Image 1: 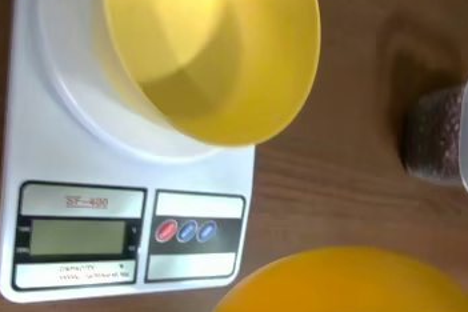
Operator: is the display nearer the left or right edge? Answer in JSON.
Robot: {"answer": "left"}
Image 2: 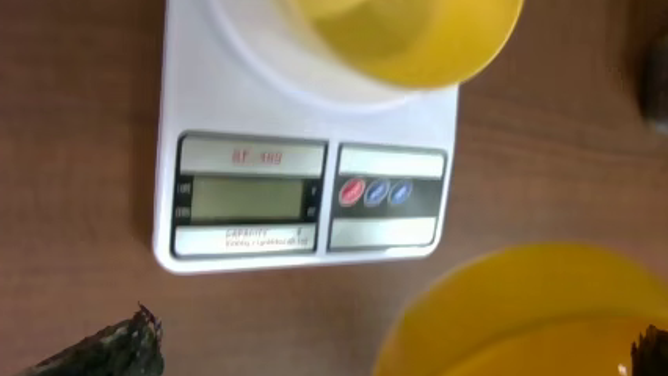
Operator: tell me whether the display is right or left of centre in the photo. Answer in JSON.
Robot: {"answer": "left"}
